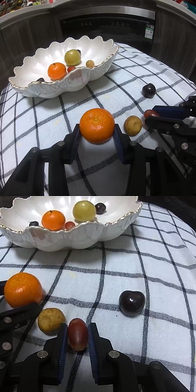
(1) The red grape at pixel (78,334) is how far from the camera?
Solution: 11.2 cm
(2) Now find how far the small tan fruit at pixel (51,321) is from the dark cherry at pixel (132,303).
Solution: 8.0 cm
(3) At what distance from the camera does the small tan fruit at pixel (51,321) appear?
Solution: 12.4 cm
